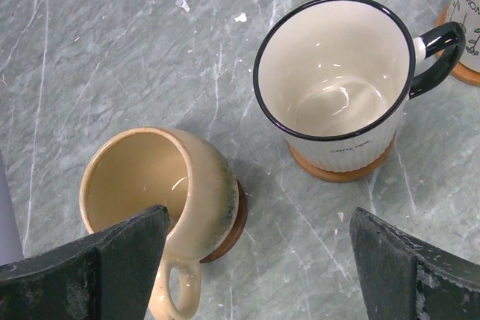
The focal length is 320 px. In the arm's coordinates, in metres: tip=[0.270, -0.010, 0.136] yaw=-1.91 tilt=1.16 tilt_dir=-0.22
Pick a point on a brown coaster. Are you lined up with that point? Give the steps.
Brown coaster: at (469, 77)
Going straight down, the gripper lands at: (304, 231)
Offset right in the picture ≈ 0.136 m
Offset up in the picture ≈ 0.117 m
Picture right, in the arm's axes = (cos(yaw), sin(yaw)) = (cos(-1.91), sin(-1.91)) = (-0.333, -0.943)
Picture up, in the arm's axes = (-sin(yaw), cos(yaw)) = (0.943, -0.333)
Move = offset right * picture right + offset up * picture up = 0.136 * (-0.333, -0.943) + 0.117 * (0.943, -0.333) = (0.065, -0.167) m
Goal = tip + move = (0.270, -0.010) + (0.065, -0.167) = (0.335, -0.177) m
Length of the move = sqrt(0.065^2 + (-0.167)^2) = 0.179 m
Lined up (within 0.02 m)? 0.179 >= 0.02, so no
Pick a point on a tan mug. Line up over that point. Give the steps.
Tan mug: at (155, 167)
Going straight down, the gripper lands at: (304, 231)
Offset right in the picture ≈ -0.111 m
Offset up in the picture ≈ 0.049 m
Picture right, in the arm's axes = (cos(yaw), sin(yaw)) = (cos(-1.91), sin(-1.91)) = (-0.333, -0.943)
Picture up, in the arm's axes = (-sin(yaw), cos(yaw)) = (0.943, -0.333)
Move = offset right * picture right + offset up * picture up = -0.111 * (-0.333, -0.943) + 0.049 * (0.943, -0.333) = (0.083, 0.088) m
Goal = tip + move = (0.270, -0.010) + (0.083, 0.088) = (0.353, 0.078) m
Length of the move = sqrt(0.083^2 + 0.088^2) = 0.121 m
Lined up before moving (within 0.02 m)? 0.121 >= 0.02, so no
